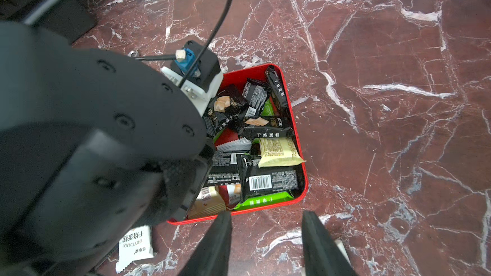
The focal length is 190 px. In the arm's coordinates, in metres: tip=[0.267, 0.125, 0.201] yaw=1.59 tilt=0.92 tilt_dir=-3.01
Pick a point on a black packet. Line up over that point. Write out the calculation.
Black packet: pixel (268, 180)
Going straight down, the gripper lands at: (286, 214)
Offset right in the image ≈ -0.017 m
Offset up in the image ≈ 0.035 m
Image right, in the arm's axes = (cos(yaw), sin(yaw)) = (cos(1.59), sin(1.59)) = (-0.019, 1.000)
Image up, in the arm's axes = (-sin(yaw), cos(yaw)) = (-1.000, -0.019)
Move = offset right × image right + offset up × image up = -0.017 × (-0.019, 1.000) + 0.035 × (-1.000, -0.019) = (-0.035, -0.018) m
Goal = tip + move = (0.267, 0.125) + (-0.035, -0.018) = (0.232, 0.107) m
Length of the move = √((-0.035)² + (-0.018)²) = 0.039 m
Lined up before moving (within 0.02 m)? 0.039 ≥ 0.02, so no
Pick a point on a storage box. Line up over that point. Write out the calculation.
Storage box: pixel (237, 78)
Going straight down, the gripper lands at: (286, 214)
Offset right in the image ≈ -0.069 m
Offset up in the image ≈ 0.182 m
Image right, in the arm's axes = (cos(yaw), sin(yaw)) = (cos(1.59), sin(1.59)) = (-0.019, 1.000)
Image up, in the arm's axes = (-sin(yaw), cos(yaw)) = (-1.000, -0.019)
Move = offset right × image right + offset up × image up = -0.069 × (-0.019, 1.000) + 0.182 × (-1.000, -0.019) = (-0.181, -0.072) m
Goal = tip + move = (0.267, 0.125) + (-0.181, -0.072) = (0.086, 0.053) m
Length of the move = √((-0.181)² + (-0.072)²) = 0.195 m
Lined up before moving (within 0.02 m)? 0.195 ≥ 0.02, so no
